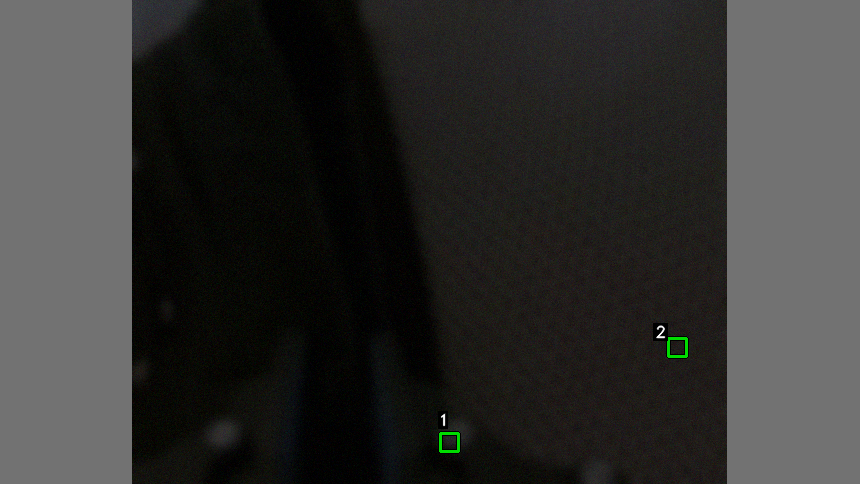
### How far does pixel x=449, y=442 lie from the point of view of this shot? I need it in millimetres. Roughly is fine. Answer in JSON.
{"estimate_mm": 79}

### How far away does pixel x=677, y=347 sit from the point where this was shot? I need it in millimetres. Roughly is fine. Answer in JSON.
{"estimate_mm": 112}

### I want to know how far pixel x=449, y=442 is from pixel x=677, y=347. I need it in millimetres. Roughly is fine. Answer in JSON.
{"estimate_mm": 72}

